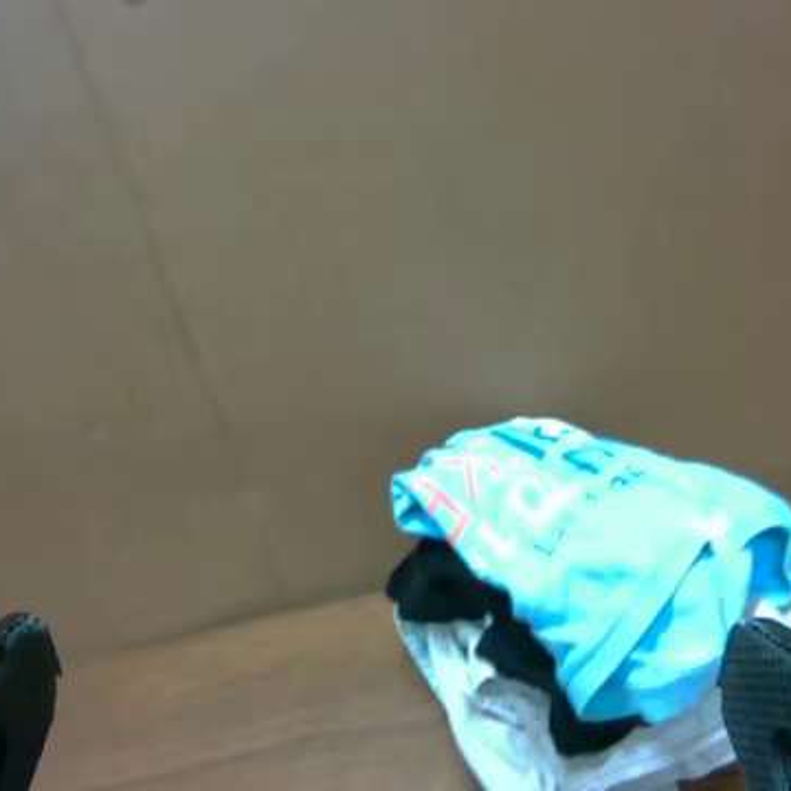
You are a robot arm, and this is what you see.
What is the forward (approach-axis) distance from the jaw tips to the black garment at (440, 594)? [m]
around 0.342 meters
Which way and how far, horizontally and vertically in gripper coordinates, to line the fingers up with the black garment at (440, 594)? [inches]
right 1.5 inches / down 11.0 inches
